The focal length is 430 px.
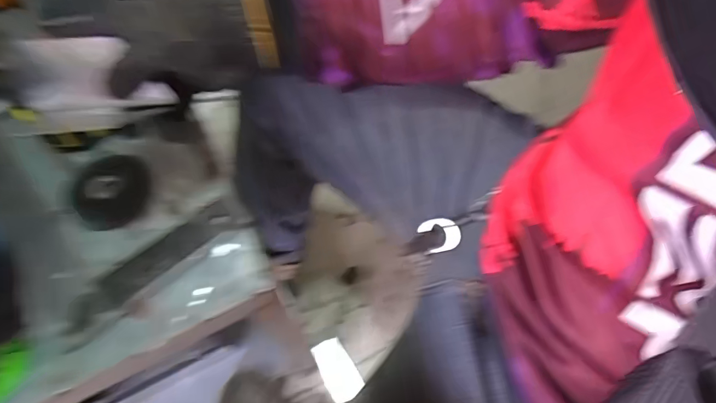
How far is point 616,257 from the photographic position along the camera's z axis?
0.271 m

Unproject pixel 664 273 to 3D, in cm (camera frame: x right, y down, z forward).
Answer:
(17.6, 4.1, 24.5)

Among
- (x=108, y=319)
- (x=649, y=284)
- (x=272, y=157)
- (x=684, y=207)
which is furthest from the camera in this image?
(x=272, y=157)

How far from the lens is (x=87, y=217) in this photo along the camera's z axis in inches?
16.90

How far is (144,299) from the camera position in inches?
15.12

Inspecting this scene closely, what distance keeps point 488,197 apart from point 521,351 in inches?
5.77

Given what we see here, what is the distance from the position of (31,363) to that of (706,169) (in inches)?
19.90

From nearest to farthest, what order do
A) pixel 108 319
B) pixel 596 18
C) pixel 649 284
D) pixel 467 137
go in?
pixel 649 284, pixel 596 18, pixel 108 319, pixel 467 137

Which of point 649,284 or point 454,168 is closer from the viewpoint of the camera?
point 649,284

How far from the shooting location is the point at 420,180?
0.437 m

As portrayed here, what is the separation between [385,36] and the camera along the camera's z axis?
350 millimetres

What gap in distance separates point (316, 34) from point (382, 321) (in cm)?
69.2

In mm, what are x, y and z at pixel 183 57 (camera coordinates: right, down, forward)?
(-131, -108, 320)

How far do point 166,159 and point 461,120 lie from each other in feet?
1.031

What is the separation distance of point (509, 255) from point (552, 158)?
0.279ft

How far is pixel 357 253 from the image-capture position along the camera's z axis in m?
0.988

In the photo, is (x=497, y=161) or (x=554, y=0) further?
(x=497, y=161)

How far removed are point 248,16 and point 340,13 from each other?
7.1cm

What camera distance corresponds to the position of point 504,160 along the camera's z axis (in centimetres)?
42.8

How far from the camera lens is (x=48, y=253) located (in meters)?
0.407

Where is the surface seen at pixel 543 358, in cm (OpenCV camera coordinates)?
(13.1, 11.1, 30.1)

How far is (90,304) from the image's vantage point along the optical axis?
37.4cm

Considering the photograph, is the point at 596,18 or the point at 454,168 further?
the point at 454,168
